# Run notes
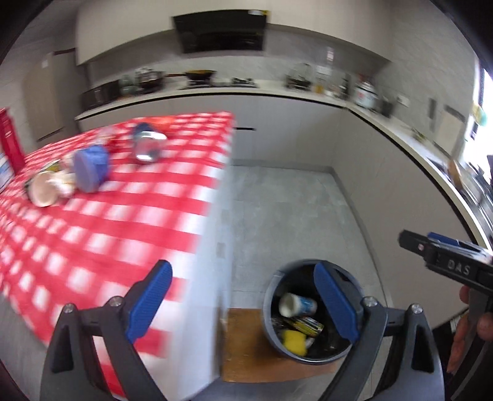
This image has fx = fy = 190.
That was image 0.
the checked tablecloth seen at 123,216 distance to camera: 0.23 m
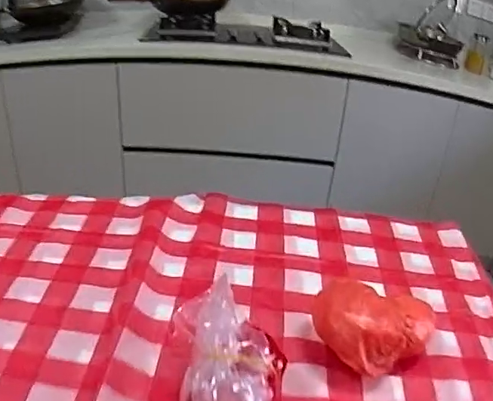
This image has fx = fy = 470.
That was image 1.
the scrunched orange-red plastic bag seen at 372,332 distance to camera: 0.31 m
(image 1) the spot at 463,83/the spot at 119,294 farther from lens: the spot at 463,83
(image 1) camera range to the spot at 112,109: 1.56 m
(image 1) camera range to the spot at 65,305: 0.36 m
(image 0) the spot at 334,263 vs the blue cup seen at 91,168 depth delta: 0.92 m
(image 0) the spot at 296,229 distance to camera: 1.35 m
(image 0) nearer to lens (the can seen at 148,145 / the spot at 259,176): the can seen at 148,145
